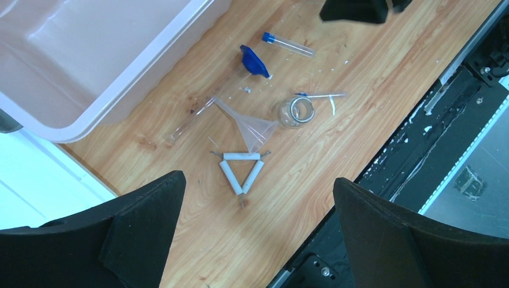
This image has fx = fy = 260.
will need to grip the small jar, how wide is it
Measure in m. Return JSON.
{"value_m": 0.05}
